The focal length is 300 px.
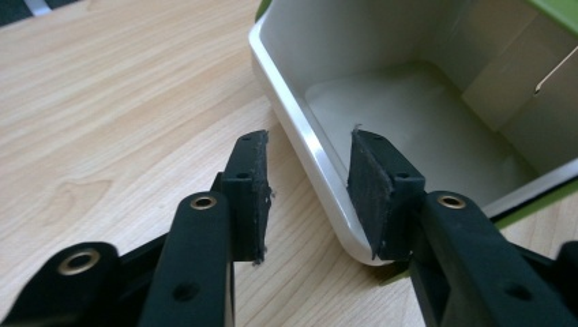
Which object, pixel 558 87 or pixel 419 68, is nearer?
pixel 558 87

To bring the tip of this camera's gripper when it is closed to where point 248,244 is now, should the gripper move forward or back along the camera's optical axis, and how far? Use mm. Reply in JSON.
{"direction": "back", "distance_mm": 29}

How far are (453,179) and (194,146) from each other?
0.169 meters

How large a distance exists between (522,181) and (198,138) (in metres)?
0.214

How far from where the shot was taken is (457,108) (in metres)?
0.219

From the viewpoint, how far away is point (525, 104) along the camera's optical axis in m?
0.187

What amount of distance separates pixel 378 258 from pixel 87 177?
0.171 m

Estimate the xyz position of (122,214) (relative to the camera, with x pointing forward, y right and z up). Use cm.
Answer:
(16.5, -9.4, -2.8)

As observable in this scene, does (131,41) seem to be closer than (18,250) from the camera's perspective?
No

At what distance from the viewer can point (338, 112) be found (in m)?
0.211

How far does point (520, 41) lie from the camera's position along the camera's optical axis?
0.179 metres

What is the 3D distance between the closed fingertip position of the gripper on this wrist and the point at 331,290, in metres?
0.075

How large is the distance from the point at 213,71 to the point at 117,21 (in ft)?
0.342

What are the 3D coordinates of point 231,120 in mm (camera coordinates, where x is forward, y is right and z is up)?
(206, -40, 30)

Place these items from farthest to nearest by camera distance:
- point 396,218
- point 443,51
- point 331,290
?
point 443,51 > point 331,290 > point 396,218

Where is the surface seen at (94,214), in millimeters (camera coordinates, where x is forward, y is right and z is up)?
(164, -108, -28)

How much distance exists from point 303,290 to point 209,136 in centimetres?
11.2

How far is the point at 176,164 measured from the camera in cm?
18.4

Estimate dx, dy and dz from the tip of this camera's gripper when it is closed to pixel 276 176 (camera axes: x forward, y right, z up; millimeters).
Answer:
(73, -18, -6)

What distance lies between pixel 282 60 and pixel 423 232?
14.7cm

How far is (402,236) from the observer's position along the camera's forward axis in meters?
0.084

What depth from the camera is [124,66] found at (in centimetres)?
22.6

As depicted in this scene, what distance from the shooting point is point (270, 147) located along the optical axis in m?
0.196

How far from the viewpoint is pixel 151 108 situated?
8.13 inches

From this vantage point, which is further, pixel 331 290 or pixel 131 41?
pixel 131 41

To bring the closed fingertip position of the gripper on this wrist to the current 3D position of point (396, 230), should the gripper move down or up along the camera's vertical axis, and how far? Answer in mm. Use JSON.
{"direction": "down", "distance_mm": 17}

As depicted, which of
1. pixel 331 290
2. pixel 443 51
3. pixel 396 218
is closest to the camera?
pixel 396 218
